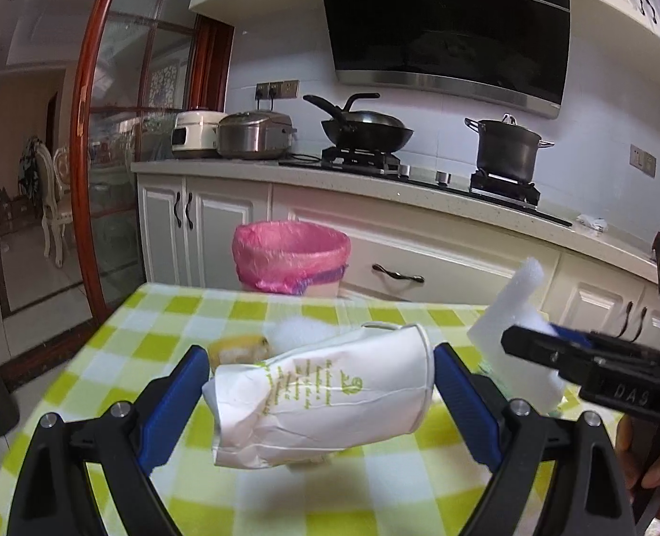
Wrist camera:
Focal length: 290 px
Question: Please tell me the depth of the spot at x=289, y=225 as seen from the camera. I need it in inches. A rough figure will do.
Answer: 28 in

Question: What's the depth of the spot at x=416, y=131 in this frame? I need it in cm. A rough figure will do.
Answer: 108 cm

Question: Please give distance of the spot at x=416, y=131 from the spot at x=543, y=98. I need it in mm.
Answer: 557 mm

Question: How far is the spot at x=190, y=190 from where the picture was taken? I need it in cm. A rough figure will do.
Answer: 91 cm

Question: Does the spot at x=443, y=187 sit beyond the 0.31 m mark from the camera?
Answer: Yes

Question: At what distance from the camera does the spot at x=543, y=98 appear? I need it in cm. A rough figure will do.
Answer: 70 cm

